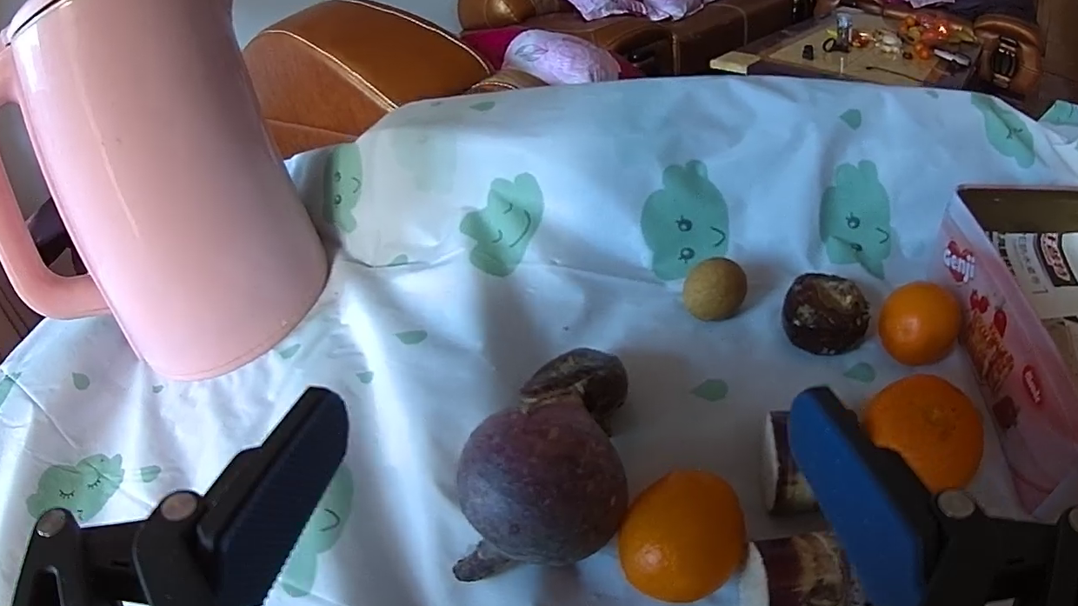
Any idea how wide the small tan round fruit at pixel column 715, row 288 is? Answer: approximately 2.8 cm
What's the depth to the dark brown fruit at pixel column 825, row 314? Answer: approximately 19.3 cm
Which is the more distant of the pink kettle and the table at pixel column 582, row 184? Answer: the table
